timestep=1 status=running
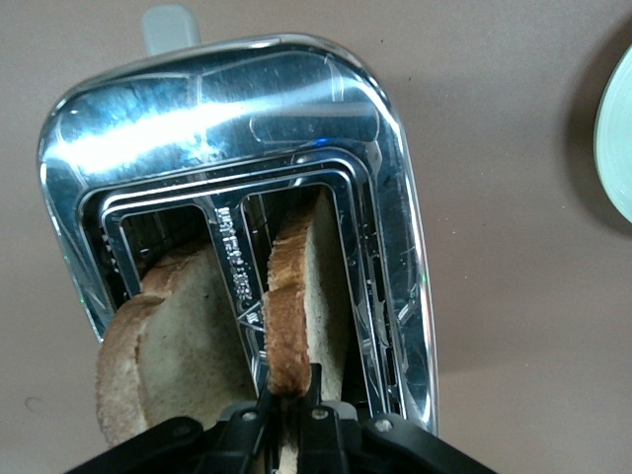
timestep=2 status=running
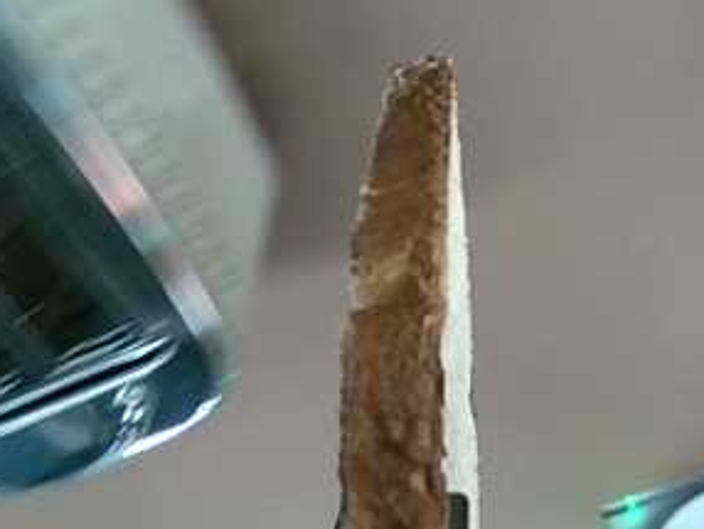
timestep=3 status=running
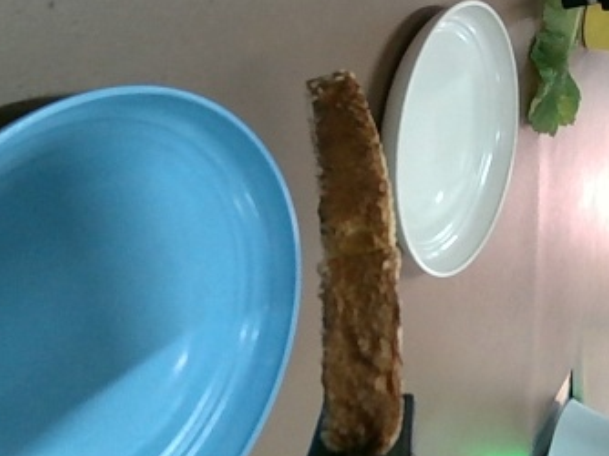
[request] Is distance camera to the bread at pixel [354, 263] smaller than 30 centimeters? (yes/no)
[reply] yes
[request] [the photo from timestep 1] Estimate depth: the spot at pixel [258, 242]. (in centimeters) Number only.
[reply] 15.9
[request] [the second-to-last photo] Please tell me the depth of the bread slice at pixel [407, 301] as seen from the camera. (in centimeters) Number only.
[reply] 14.0
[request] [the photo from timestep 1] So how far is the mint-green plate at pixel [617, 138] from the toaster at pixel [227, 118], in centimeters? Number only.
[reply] 30.3
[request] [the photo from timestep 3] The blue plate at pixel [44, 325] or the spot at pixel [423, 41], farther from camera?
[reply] spot at pixel [423, 41]
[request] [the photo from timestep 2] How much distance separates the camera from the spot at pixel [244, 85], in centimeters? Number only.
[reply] 51.9
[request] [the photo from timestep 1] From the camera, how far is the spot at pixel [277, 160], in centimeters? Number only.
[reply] 14.1
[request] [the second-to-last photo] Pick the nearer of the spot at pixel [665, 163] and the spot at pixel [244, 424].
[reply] spot at pixel [665, 163]
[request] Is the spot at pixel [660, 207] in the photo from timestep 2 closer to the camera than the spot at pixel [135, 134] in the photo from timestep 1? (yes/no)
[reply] no
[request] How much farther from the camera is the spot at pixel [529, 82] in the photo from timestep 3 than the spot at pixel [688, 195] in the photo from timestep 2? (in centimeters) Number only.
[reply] 11.3
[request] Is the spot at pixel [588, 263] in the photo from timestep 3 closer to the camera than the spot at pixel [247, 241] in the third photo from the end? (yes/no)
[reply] no
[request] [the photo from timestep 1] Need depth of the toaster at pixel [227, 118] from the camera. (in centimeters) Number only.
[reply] 13.7
